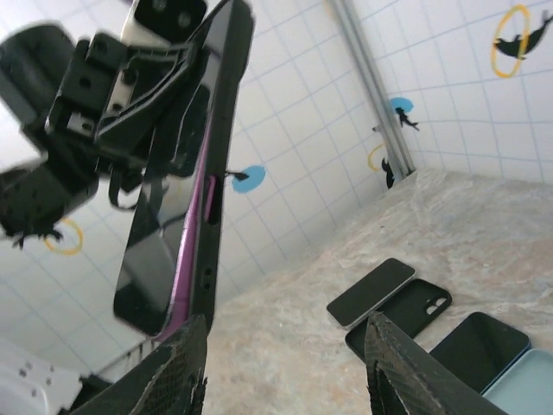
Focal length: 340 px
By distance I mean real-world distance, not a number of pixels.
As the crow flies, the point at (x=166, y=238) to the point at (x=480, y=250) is 20.4in.
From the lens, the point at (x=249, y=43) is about 5.6in away.
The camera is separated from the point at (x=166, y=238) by 5.1in.
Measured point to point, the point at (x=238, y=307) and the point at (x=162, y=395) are 26.1in apart.
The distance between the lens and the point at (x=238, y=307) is 27.5in.
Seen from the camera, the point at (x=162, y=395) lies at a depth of 2.4in.
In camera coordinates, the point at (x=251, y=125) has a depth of 29.4in.
